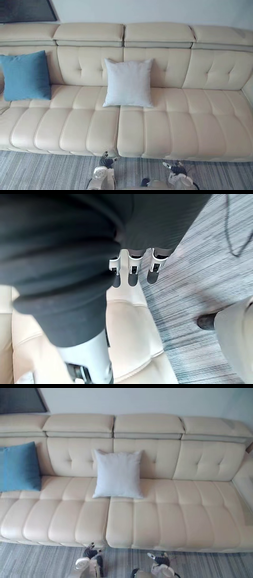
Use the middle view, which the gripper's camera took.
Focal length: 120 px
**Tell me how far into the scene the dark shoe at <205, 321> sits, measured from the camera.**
about 46.4 cm

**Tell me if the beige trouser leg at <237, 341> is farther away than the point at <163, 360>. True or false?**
false

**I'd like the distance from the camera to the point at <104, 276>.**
about 6.2 cm

